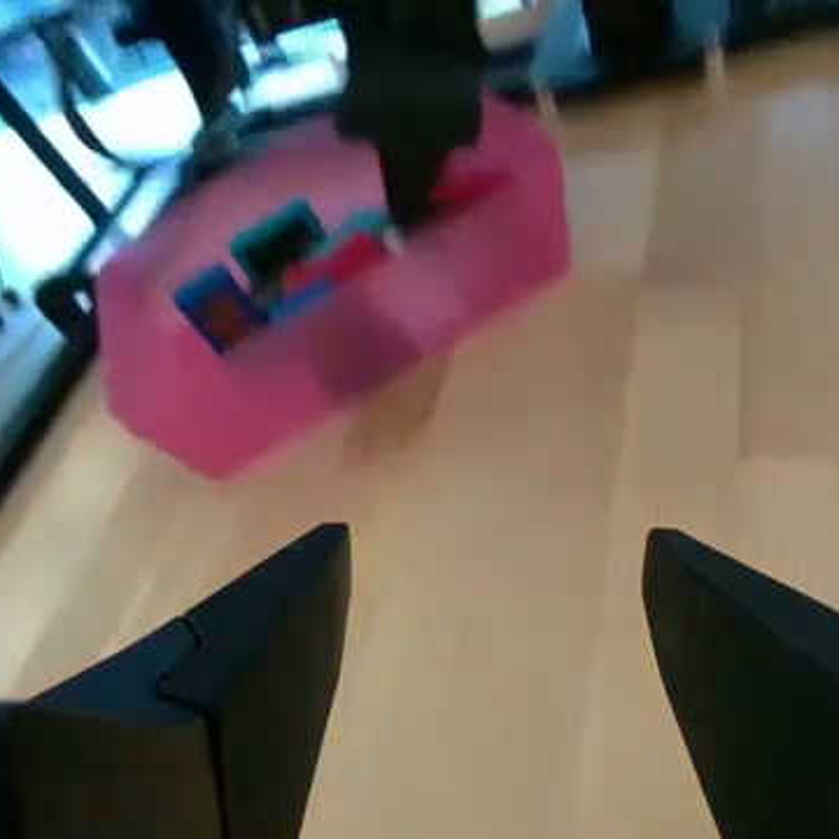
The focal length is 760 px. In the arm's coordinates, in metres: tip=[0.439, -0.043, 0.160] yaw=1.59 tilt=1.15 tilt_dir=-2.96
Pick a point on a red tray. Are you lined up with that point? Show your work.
Red tray: at (350, 306)
Going straight down, the gripper lands: below the picture
Offset right in the picture: about -0.087 m
Offset up in the picture: about 0.230 m
Picture right, in the arm's axes = (cos(yaw), sin(yaw)) = (cos(1.59), sin(1.59)) = (-0.019, 1.000)
Picture up, in the arm's axes = (-sin(yaw), cos(yaw)) = (-1.000, -0.019)
Move = offset right * picture right + offset up * picture up = -0.087 * (-0.019, 1.000) + 0.230 * (-1.000, -0.019) = (-0.228, -0.091) m
New position = tip + move = (0.439, -0.043) + (-0.228, -0.091) = (0.211, -0.134) m
Length of the move = sqrt((-0.228)^2 + (-0.091)^2) = 0.245 m
Lined up (within 0.02 m)? 0.245 >= 0.02, so no
